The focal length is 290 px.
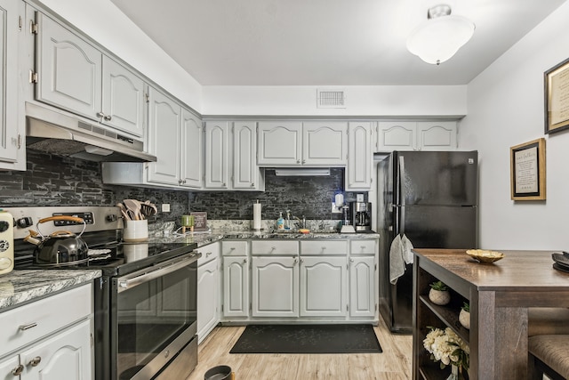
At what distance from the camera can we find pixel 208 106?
10.6ft

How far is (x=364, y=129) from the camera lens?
324 cm

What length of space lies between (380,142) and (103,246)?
2.76m

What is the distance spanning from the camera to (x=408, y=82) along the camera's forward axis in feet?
10.0

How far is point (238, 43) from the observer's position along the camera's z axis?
2318 millimetres

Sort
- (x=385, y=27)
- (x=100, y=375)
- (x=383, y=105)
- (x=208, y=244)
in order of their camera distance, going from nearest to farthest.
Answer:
1. (x=100, y=375)
2. (x=385, y=27)
3. (x=208, y=244)
4. (x=383, y=105)

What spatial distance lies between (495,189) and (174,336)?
9.29ft

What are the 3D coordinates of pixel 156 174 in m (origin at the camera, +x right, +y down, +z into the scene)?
(-1.01, -0.12, 2.33)

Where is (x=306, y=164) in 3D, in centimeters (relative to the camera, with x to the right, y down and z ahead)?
(24, -29, 325)

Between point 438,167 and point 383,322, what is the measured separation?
168 cm

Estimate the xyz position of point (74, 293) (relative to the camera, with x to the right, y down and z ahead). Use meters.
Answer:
(-0.88, 0.43, 1.23)

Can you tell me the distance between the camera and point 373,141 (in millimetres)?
3236

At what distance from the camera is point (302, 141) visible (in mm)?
3254

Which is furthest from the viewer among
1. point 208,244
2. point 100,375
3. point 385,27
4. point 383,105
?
point 383,105

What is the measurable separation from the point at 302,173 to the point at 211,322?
6.01 feet

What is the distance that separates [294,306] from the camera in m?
2.98

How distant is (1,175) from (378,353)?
2.83m

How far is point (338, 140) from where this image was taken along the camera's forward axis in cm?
324

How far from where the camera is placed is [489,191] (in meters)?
2.66

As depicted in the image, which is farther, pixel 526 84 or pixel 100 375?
pixel 526 84

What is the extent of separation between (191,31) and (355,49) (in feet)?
4.19

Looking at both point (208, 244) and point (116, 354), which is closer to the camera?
point (116, 354)

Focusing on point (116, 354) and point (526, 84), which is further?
point (526, 84)
